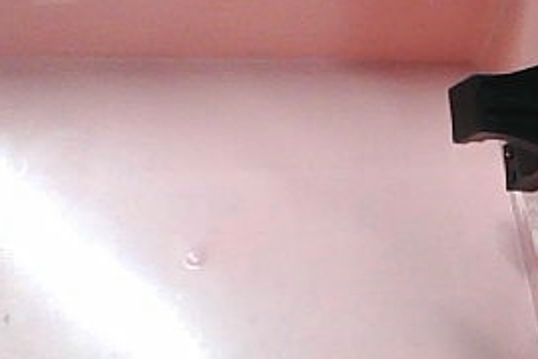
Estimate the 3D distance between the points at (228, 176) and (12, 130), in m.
0.108
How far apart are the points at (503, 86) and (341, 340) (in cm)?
15.1
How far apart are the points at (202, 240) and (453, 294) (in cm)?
11.5
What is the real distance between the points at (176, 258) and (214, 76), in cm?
10.3
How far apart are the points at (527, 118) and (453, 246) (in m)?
0.138
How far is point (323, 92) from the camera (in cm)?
50.1
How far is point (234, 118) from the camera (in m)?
0.491
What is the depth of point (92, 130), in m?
0.481
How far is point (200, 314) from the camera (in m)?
0.427
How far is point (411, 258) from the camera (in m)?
0.444
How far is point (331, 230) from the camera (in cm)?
45.2
